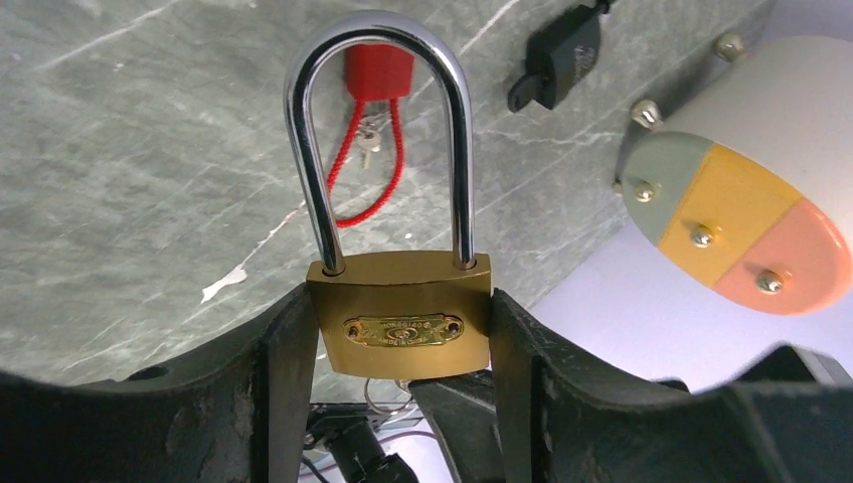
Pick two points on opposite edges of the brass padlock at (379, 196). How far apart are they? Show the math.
True size ≈ 4.5 cm
Opposite edges: (308, 206), (470, 185)
Size in the image = √((470 − 308)² + (206 − 185)²) = 163 px
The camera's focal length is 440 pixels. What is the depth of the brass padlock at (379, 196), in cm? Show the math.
Depth = focal length × true size ÷ size in the image = 440 × 4.5 ÷ 163 = 12.1 cm
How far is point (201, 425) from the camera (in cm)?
6.2
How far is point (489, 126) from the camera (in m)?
0.338
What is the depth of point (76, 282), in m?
0.222
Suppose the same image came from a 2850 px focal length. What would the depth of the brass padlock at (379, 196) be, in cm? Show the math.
Depth = focal length × true size ÷ size in the image = 2850 × 4.5 ÷ 163 = 78.7 cm
